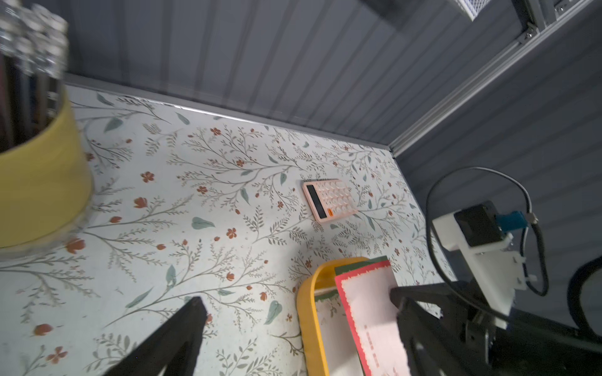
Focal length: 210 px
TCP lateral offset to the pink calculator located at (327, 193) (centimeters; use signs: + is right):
6
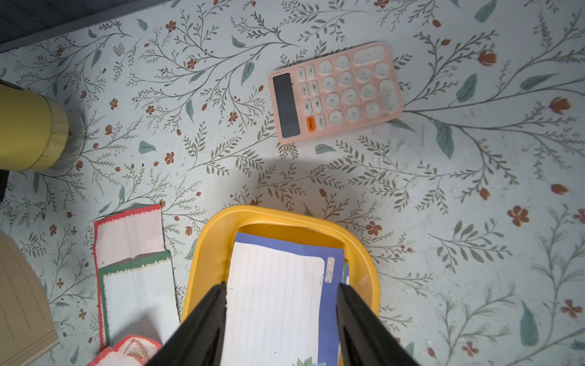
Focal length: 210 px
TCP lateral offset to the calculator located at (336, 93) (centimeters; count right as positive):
6
